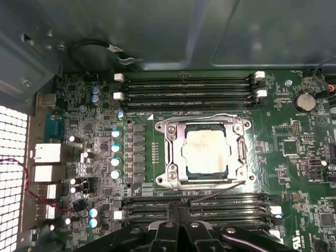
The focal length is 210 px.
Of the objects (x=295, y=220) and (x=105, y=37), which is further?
(x=295, y=220)

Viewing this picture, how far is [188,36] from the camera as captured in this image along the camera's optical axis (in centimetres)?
17.8

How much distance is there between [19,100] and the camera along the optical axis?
0.171 meters

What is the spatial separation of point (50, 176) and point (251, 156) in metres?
0.198

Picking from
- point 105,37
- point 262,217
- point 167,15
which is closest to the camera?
point 167,15

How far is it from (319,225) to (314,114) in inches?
4.58

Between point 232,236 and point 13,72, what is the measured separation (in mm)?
173

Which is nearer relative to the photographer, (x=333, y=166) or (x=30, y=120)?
(x=30, y=120)

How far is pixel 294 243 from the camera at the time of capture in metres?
0.206

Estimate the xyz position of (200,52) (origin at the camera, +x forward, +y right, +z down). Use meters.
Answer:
(0.203, 0.032, -0.075)

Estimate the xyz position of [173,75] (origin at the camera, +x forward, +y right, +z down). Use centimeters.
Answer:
(23.4, 0.7, -6.0)

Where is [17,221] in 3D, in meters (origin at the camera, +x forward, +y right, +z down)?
(0.169, -0.124, 0.076)

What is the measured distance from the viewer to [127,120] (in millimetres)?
224

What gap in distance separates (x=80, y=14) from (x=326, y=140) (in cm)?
26.7

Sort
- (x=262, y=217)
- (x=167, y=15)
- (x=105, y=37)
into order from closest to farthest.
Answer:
1. (x=167, y=15)
2. (x=105, y=37)
3. (x=262, y=217)

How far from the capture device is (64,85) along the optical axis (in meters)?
0.230

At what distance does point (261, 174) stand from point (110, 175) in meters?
0.158

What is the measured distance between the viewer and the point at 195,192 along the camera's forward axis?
21.2 cm

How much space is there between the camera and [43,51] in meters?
0.162

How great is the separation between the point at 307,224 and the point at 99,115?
0.246 m

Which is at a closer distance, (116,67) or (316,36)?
(316,36)

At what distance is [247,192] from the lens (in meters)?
0.213

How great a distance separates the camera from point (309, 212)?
0.696ft
